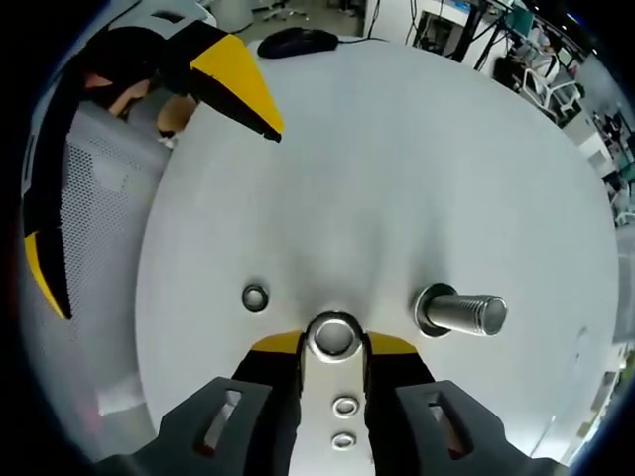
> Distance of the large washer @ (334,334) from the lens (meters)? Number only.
0.124
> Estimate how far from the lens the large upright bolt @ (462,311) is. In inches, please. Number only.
3.1
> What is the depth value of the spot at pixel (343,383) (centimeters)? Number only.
11.8
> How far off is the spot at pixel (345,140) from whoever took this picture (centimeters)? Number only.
15.9
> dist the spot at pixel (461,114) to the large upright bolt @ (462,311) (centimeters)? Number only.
22.1
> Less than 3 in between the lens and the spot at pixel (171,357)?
no
